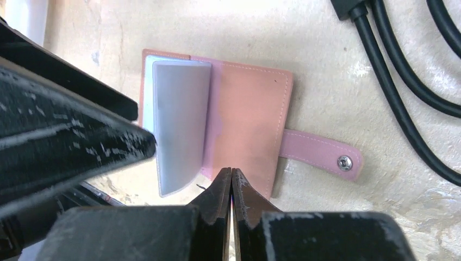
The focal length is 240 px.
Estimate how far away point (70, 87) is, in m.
0.14
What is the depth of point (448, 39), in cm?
10.8
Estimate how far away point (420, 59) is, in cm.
12.9
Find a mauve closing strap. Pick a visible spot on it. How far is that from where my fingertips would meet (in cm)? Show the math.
Where the fingertips would meet: pixel (231, 175), depth ~ 14.8 cm
Mauve closing strap: pixel (307, 148), depth ~ 16.9 cm
Forward = object depth - fingertip depth = 16.9 - 14.8 = 2.1 cm
Right of the fingertips ~ 5.4 cm
Down from the fingertips ~ -1.6 cm
Distance = sqrt(forward**2 + right**2 + down**2) = sqrt(2.1**2 + 5.4**2 + (-1.6)**2) = 6.0 cm
